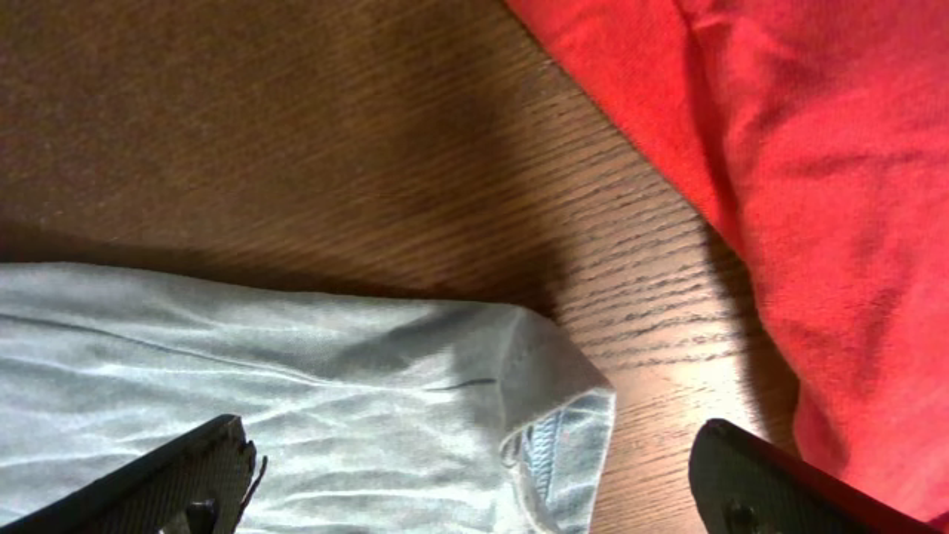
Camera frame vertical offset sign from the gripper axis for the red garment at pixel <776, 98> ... up
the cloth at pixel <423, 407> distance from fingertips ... 4.6 centimeters
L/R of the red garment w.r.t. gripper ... right
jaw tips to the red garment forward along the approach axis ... 3.0 centimeters
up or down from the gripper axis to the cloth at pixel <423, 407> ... down
